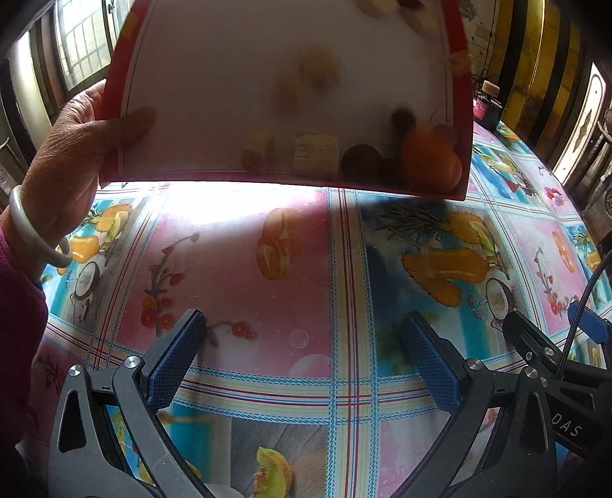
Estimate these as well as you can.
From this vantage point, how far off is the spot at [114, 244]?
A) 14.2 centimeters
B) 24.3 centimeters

A

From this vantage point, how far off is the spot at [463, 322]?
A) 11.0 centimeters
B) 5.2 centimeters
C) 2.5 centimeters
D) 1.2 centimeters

A

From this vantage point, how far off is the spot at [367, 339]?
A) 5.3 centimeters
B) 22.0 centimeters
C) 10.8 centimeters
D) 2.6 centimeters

C

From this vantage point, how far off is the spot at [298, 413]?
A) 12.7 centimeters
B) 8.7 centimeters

B

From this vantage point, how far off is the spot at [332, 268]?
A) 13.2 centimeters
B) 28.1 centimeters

A

